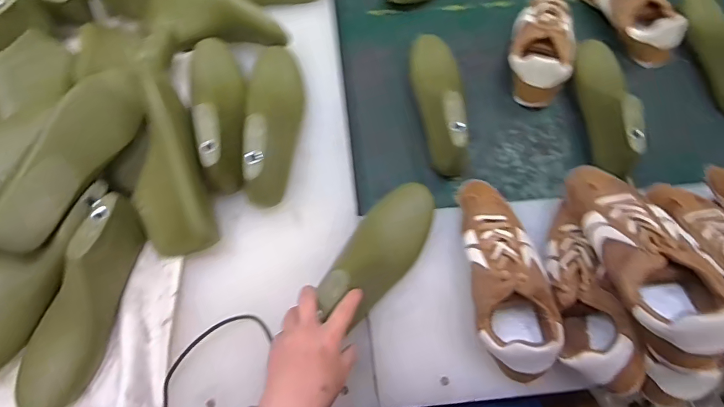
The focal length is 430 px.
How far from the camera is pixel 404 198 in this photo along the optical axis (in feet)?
1.801

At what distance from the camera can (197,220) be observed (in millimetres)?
527

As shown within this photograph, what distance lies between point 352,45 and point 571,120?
38.7 cm

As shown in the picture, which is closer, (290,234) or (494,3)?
(290,234)

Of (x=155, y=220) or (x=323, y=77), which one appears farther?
(x=323, y=77)

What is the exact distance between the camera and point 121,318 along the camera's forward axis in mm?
515

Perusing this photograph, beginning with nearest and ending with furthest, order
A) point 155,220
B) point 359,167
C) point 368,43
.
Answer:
point 155,220
point 359,167
point 368,43

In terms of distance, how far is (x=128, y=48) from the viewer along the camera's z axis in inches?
26.42

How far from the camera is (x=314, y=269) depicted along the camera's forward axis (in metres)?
0.552

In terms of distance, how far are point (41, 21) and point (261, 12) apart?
36.2 centimetres

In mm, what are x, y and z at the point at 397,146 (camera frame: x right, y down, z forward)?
(55, -89, 683)

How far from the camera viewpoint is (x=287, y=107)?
0.643 meters

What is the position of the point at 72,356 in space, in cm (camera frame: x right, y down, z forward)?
(-32.5, 17.1, 47.4)

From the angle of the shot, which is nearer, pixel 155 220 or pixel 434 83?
pixel 155 220

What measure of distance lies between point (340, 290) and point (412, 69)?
1.389 feet

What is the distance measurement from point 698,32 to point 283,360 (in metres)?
0.881

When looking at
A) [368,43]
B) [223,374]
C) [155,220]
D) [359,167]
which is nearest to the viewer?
[223,374]

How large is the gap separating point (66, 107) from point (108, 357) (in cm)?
29.7

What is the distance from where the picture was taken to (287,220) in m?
0.588

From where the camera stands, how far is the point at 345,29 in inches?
30.42

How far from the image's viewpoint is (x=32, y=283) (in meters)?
0.493

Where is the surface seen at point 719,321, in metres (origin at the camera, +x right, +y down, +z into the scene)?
(0.313, 0.103, 0.386)

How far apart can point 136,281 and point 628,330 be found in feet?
1.870
